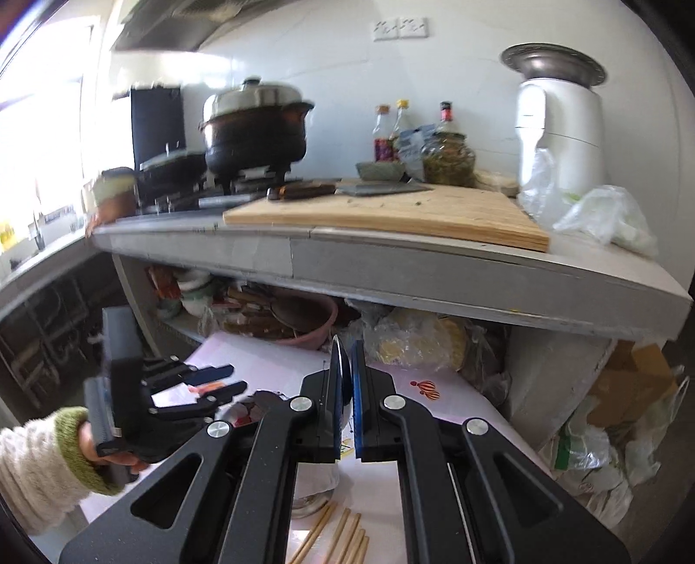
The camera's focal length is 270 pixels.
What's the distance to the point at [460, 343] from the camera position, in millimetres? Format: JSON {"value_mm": 520}
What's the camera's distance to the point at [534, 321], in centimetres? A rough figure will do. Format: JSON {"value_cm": 25}
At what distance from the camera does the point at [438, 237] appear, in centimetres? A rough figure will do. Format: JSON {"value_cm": 27}
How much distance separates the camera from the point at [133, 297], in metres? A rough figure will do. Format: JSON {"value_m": 0.88}
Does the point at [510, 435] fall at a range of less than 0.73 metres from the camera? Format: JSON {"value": true}
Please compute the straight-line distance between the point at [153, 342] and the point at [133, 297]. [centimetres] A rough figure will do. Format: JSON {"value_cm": 24}
